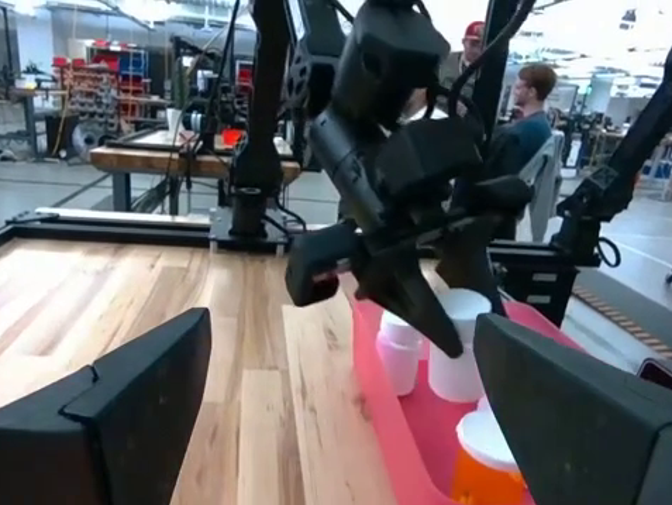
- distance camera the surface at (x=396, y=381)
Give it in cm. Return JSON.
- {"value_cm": 41.3}
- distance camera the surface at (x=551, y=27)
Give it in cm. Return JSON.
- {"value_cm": 406.7}
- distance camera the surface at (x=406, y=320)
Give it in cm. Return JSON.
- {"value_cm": 31.1}
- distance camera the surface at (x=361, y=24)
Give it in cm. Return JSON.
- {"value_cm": 29.6}
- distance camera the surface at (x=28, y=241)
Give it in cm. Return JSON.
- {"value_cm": 67.7}
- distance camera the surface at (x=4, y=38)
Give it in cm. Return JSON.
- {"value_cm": 419.1}
